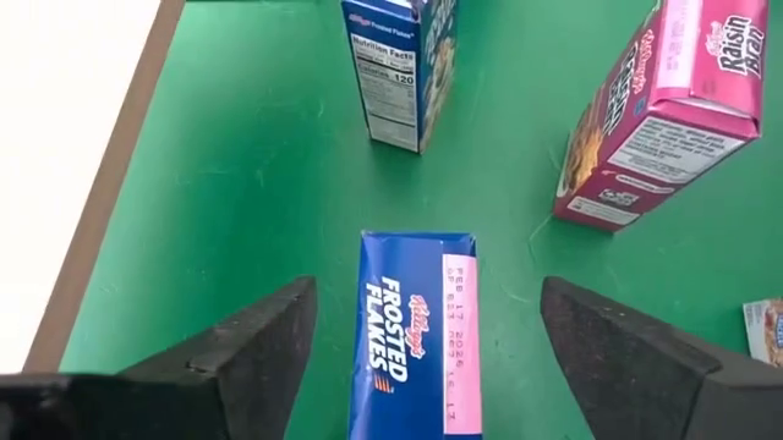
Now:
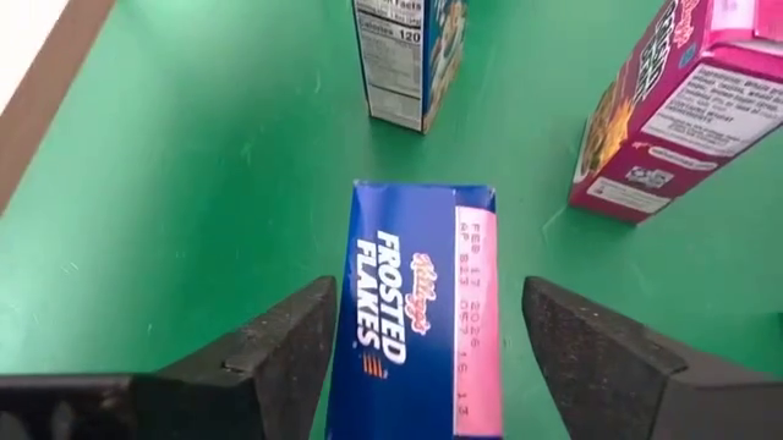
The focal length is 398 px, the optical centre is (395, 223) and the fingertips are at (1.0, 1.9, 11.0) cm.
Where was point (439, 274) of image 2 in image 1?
[431, 311]
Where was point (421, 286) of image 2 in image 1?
[417, 321]
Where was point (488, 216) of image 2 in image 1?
[470, 261]
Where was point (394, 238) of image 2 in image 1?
[395, 283]
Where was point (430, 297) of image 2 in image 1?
[424, 329]
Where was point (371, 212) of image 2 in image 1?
[376, 260]
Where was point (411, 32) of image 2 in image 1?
[405, 76]
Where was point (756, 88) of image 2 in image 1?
[695, 135]
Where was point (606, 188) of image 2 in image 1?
[583, 205]
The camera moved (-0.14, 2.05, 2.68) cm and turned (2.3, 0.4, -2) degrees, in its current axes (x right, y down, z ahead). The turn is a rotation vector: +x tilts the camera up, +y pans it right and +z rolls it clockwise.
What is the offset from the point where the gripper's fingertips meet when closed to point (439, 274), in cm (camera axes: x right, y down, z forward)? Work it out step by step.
In image 1: (431, 311)
Lens distortion: small
Without the rotation = (431, 311) rotated by (-2.3, -0.4, 2) degrees = (425, 329)
Disparity in y = 329 − 274 = 55 px
Pixels from centre = 329 − 223 = 106 px
Depth = (focal length × move down − pixels from centre × move ahead) ÷ disparity = (398 × 2.05 − 106 × 2.68) ÷ 55 = (815.9 − 284.08) ÷ 55 = 531.82 ÷ 55 = 9.7 cm
Right of the camera = (x − centre x) × depth ÷ focal length = (439 − 395) × 9.7 ÷ 398 = 1.1 cm
Down from the camera = (y − centre y) × depth ÷ focal length = (274 − 223) × 9.7 ÷ 398 = 1.2 cm
Offset = (right, down, depth) − fingertips = (1.1, 1.2, 9.7) − (1.0, 1.9, 11.0) = (0.1, -0.7, -1.3) cm
Between the fingers? maybe
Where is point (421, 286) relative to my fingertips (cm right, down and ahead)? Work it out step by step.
In image 1: (417, 321)
Lens distortion: small
Without the rotation = (417, 321) rotated by (-2.3, -0.4, 2) degrees = (411, 339)
Disparity in y = 339 − 286 = 53 px
Pixels from centre = 339 − 223 = 116 px
Depth = (focal length × move down − pixels from centre × move ahead) ÷ disparity = (398 × 2.05 − 116 × 2.68) ÷ 53 = (815.9 − 310.88) ÷ 53 = 505.02 ÷ 53 = 9.5 cm
Right of the camera = (x − centre x) × depth ÷ focal length = (421 − 395) × 9.5 ÷ 398 = 0.6 cm
Down from the camera = (y − centre y) × depth ÷ focal length = (286 − 223) × 9.5 ÷ 398 = 1.5 cm
Offset = (right, down, depth) − fingertips = (0.6, 1.5, 9.5) − (1.0, 1.9, 11.0) = (-0.4, -0.4, -1.5) cm
Between the fingers? yes
